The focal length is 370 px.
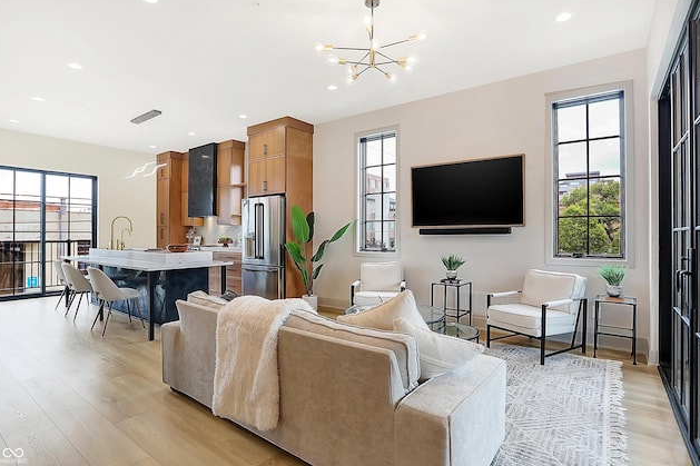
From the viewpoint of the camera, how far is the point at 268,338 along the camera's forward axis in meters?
1.81

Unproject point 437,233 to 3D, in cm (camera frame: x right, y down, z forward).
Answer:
(111, 0, 469)

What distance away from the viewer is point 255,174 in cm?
610

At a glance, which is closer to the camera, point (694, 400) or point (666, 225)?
point (694, 400)

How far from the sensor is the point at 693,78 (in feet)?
6.61

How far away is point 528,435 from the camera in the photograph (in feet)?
6.99

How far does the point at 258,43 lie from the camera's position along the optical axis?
3.45m

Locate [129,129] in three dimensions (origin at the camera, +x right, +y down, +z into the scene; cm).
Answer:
(-373, -175, 625)

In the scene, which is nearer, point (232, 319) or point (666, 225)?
point (232, 319)

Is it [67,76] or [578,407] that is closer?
[578,407]

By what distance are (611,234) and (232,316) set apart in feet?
12.4

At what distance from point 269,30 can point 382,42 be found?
3.35ft

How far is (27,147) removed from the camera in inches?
252

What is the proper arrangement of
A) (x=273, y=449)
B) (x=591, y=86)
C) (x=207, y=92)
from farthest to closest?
(x=207, y=92), (x=591, y=86), (x=273, y=449)

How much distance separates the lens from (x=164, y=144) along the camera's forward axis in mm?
7310

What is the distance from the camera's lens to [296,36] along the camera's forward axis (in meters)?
3.32

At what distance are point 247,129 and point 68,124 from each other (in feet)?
9.20

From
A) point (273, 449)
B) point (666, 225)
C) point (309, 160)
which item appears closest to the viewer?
point (273, 449)

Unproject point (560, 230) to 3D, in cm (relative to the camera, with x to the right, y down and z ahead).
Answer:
(230, -2, 407)

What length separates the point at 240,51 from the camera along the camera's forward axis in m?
3.60

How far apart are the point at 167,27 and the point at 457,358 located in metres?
3.41

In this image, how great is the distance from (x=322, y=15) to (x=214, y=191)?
4.92m

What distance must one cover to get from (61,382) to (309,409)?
235 cm
